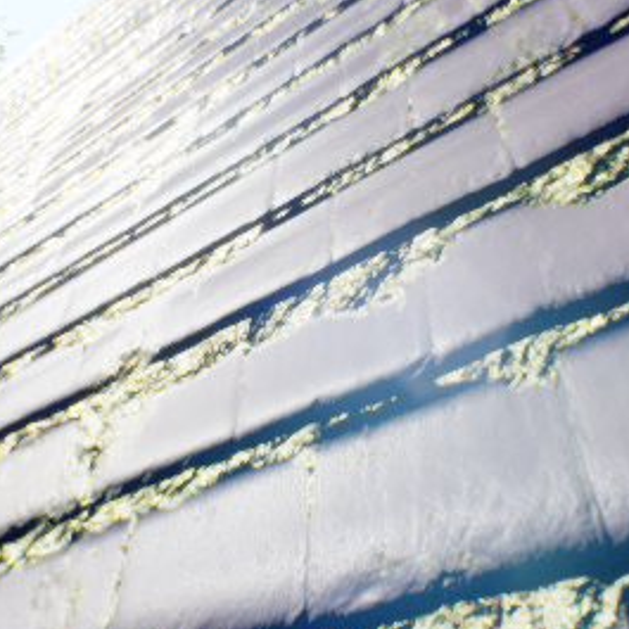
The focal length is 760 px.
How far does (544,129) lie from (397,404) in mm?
611

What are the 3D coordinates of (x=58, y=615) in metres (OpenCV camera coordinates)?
(-0.47, 0.54, 1.47)

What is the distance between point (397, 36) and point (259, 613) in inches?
61.7

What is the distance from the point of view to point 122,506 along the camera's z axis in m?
1.55

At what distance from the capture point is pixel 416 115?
1.76 metres

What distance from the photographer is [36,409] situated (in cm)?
206

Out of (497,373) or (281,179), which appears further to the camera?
(281,179)

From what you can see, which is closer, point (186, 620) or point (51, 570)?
point (186, 620)

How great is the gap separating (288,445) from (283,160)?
3.16 ft

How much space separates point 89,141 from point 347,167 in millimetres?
2125

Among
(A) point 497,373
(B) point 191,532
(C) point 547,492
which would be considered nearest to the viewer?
(C) point 547,492

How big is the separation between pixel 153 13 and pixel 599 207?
4.07 m

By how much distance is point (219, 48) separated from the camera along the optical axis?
314 cm

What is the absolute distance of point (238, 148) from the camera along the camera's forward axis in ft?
7.59

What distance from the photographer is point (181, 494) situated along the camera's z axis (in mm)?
1454

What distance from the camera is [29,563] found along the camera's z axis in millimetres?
1630

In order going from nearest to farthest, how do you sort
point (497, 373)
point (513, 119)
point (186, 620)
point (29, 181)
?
point (497, 373) < point (186, 620) < point (513, 119) < point (29, 181)

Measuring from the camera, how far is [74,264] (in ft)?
8.45

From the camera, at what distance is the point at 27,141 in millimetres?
4450

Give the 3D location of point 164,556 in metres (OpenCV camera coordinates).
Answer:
(-0.26, 0.41, 1.38)

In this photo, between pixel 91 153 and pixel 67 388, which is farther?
pixel 91 153

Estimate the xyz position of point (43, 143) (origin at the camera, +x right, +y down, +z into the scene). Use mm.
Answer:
(-1522, -972, 4115)

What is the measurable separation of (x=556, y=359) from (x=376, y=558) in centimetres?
37
